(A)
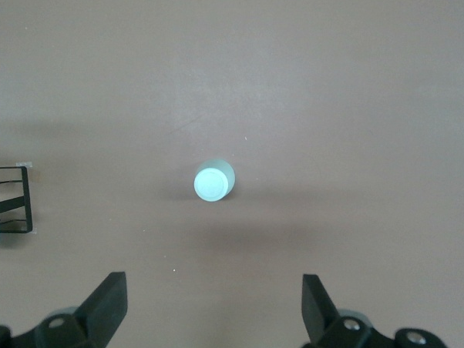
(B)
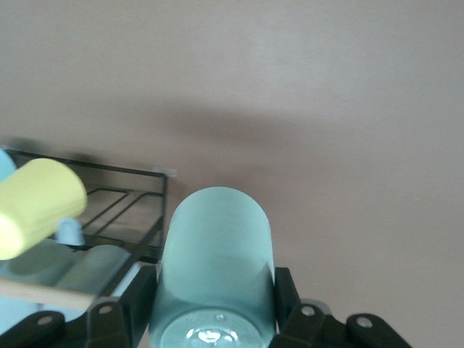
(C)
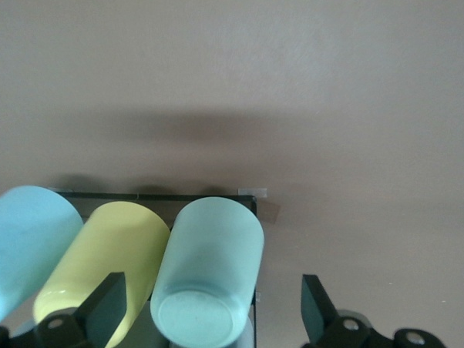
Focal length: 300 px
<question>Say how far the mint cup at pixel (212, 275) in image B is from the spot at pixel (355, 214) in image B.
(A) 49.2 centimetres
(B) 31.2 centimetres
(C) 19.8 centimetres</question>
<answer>B</answer>
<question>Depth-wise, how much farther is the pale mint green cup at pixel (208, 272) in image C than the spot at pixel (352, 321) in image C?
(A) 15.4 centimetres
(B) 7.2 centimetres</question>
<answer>B</answer>
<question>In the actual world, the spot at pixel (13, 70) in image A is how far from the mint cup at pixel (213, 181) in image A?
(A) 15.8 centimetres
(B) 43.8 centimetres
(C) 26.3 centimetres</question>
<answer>B</answer>
